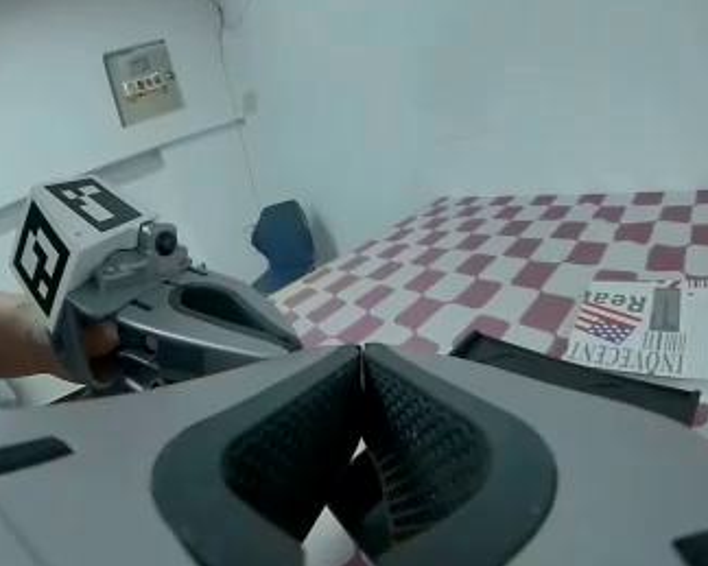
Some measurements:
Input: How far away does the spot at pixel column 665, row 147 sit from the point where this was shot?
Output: Looks like 512 mm.
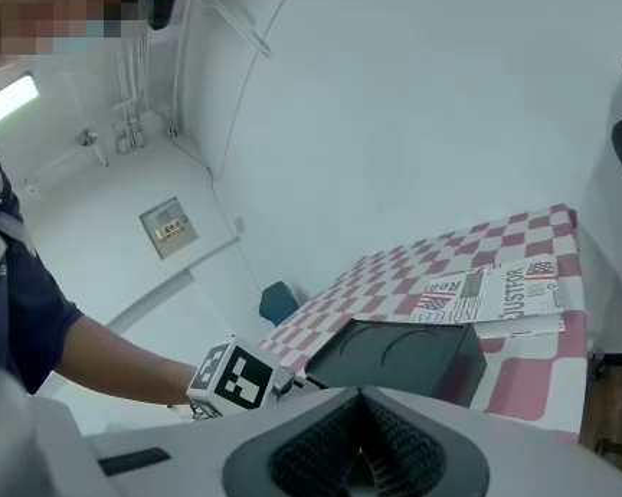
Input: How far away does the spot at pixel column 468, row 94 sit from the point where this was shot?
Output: Looks like 502 mm.
